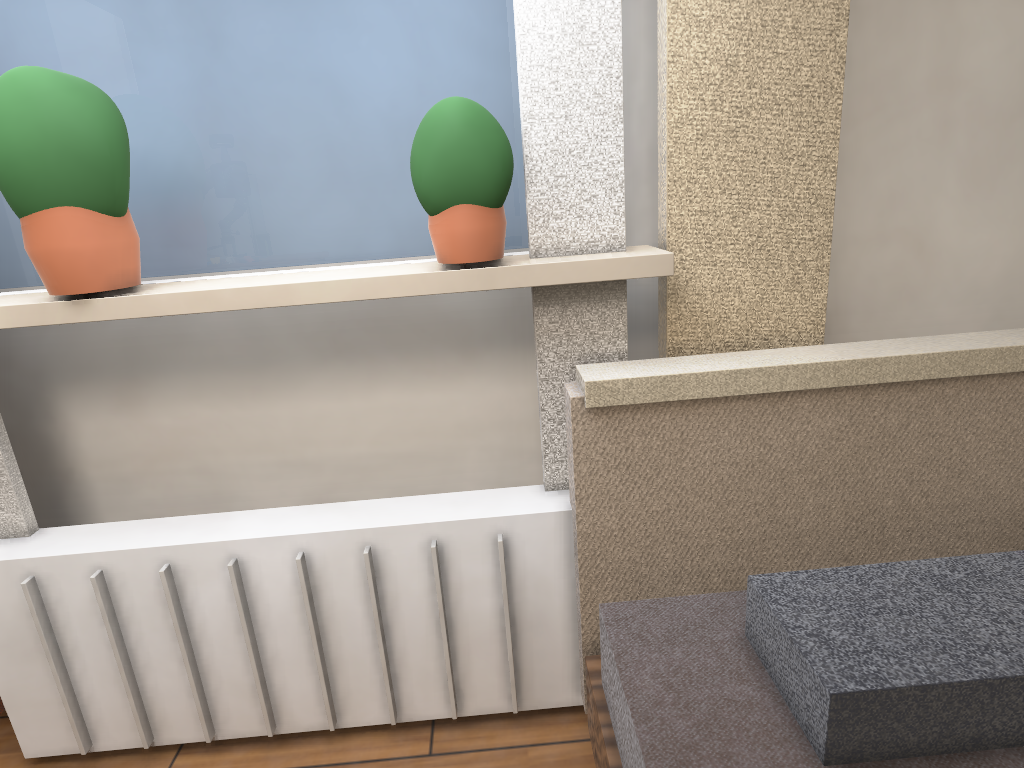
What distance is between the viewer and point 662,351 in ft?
4.144

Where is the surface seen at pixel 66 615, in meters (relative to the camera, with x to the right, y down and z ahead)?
(-0.884, 0.459, 1.230)

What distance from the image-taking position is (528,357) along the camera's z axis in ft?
4.729

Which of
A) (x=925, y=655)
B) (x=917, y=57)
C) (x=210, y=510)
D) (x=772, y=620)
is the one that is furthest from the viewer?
(x=210, y=510)

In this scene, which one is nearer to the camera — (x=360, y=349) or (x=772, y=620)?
(x=772, y=620)

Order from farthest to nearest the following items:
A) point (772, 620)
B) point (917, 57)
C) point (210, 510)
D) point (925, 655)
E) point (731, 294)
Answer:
point (210, 510) → point (917, 57) → point (731, 294) → point (772, 620) → point (925, 655)

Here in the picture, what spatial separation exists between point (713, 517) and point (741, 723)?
40.4 cm

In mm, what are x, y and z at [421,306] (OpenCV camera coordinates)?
(-204, -174, 1395)

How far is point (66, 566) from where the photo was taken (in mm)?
1199

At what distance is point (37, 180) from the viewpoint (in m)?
0.972

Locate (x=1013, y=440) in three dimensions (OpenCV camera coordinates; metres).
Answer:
(0.934, 0.105, 1.154)

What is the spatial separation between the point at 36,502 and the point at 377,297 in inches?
42.82

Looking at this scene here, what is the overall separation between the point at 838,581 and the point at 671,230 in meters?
0.658

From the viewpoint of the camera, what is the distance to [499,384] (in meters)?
1.457

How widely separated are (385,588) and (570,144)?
92.1 centimetres

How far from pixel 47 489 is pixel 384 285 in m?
1.065

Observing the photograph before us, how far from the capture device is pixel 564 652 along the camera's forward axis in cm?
131.2

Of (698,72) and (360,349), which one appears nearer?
(698,72)

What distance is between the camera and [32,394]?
1412 mm

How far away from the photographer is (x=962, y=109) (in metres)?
1.327

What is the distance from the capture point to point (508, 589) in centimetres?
126.1

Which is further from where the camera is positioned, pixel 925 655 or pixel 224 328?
pixel 224 328

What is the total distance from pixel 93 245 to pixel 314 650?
0.852 metres
